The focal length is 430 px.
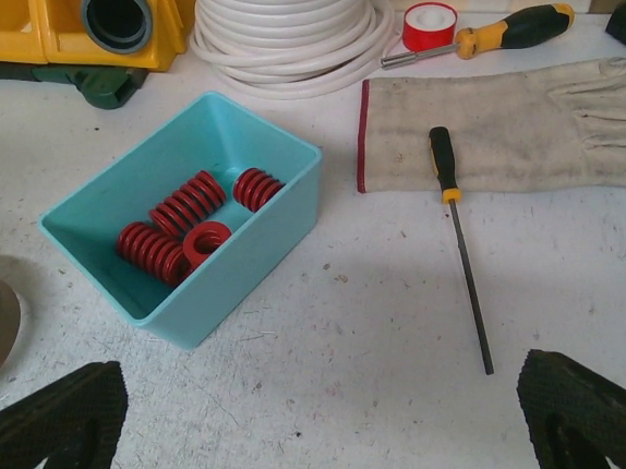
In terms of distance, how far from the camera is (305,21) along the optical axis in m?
0.350

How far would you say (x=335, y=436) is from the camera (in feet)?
0.777

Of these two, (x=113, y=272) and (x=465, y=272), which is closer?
(x=465, y=272)

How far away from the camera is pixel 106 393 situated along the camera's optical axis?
0.089 m

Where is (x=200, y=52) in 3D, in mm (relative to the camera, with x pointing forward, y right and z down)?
(395, -106, -171)

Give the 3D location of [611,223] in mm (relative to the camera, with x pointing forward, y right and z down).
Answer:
(296, 209, -8)

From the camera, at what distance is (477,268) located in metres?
0.286

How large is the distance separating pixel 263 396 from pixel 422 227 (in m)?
0.158

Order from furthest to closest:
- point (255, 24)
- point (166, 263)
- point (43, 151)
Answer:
point (43, 151) → point (255, 24) → point (166, 263)

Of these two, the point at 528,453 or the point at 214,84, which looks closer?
the point at 528,453

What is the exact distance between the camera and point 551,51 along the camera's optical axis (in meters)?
0.398

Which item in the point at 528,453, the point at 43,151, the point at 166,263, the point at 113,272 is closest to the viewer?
the point at 528,453

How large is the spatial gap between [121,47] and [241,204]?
7.82 inches

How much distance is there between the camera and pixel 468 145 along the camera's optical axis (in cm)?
31.7

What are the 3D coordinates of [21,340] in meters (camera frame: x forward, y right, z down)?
(0.283, -0.198, 0.072)

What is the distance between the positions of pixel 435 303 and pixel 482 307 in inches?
1.15

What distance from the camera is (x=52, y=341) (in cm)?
28.1

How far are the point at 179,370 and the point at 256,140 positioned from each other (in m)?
0.161

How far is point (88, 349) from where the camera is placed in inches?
10.86

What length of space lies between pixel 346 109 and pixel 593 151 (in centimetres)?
19.5

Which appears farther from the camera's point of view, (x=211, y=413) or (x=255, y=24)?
(x=255, y=24)

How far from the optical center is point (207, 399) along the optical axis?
0.831ft

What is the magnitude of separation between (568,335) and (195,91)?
37.0cm
